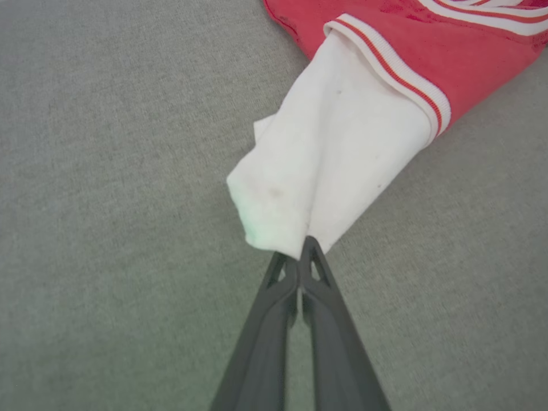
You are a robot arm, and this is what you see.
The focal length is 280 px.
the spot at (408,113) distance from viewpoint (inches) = 6.0
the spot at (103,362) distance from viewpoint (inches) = 6.6
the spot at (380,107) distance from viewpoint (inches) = 6.0
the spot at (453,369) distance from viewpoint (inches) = 5.8
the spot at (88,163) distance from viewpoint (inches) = 8.0
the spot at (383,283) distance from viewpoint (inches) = 6.4
